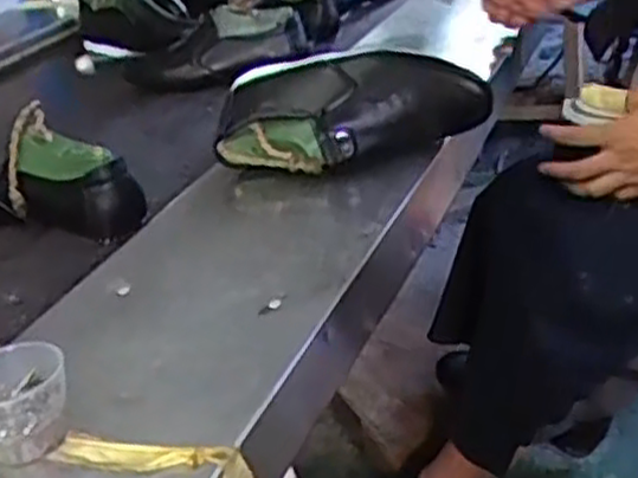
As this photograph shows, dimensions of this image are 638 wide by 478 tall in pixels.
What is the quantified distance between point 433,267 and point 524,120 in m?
0.923

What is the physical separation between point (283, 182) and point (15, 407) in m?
0.372

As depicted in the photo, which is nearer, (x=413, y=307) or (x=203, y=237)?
(x=203, y=237)

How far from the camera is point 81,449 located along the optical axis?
51.0 centimetres

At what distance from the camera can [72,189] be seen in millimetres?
838

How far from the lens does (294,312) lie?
0.603 metres

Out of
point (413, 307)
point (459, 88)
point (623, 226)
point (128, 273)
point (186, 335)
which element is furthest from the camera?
point (413, 307)

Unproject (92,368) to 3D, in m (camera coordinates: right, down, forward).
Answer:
(-0.149, 0.086, 0.577)

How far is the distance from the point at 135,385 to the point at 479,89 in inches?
16.51

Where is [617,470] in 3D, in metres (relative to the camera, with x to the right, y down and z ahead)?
(0.471, 0.366, 1.344)

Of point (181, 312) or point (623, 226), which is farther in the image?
point (623, 226)

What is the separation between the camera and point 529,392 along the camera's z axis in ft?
3.330

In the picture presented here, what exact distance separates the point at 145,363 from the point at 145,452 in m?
0.102

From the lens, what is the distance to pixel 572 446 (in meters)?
1.385

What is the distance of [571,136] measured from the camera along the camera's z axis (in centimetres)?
93.0

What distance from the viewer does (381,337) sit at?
5.362 ft

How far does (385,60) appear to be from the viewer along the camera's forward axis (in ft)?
2.594

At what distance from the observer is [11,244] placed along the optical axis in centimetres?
87.6

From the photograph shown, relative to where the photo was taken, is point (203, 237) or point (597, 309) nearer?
point (203, 237)

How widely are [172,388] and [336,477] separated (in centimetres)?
86.7

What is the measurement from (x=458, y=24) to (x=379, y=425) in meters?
0.621

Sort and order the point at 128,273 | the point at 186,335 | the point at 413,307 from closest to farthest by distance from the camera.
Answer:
1. the point at 186,335
2. the point at 128,273
3. the point at 413,307

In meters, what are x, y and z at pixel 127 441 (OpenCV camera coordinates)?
(-0.113, 0.119, 0.514)
